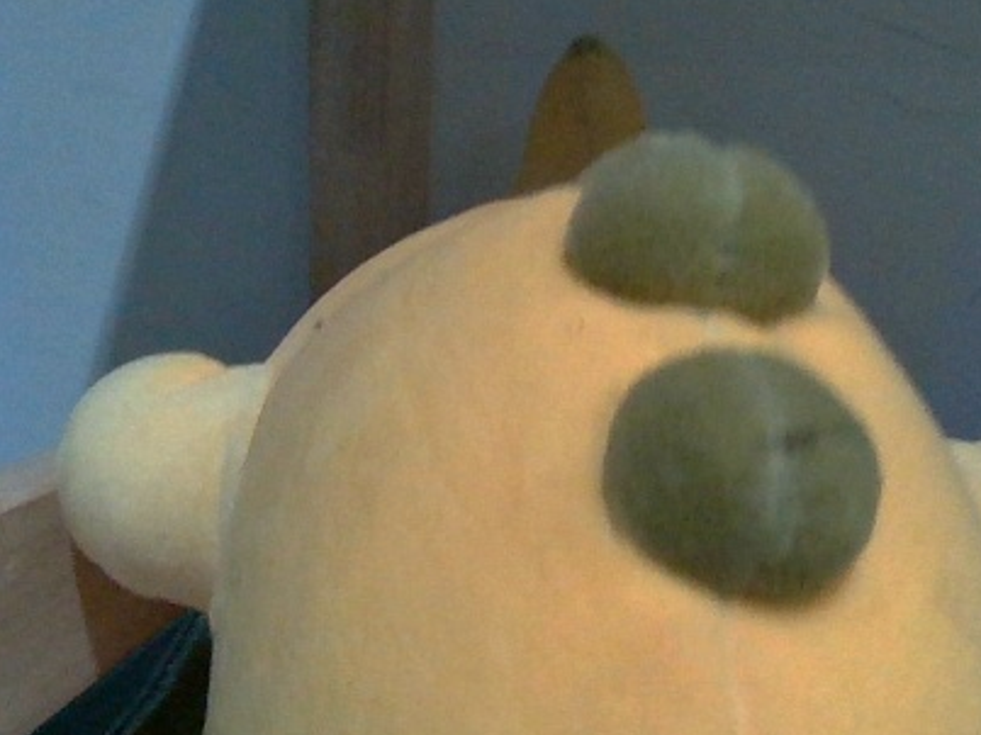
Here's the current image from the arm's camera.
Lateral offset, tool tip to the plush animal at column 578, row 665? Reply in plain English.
Measured left/right from the fingertips, the plush animal sits 0.3 centimetres to the left.

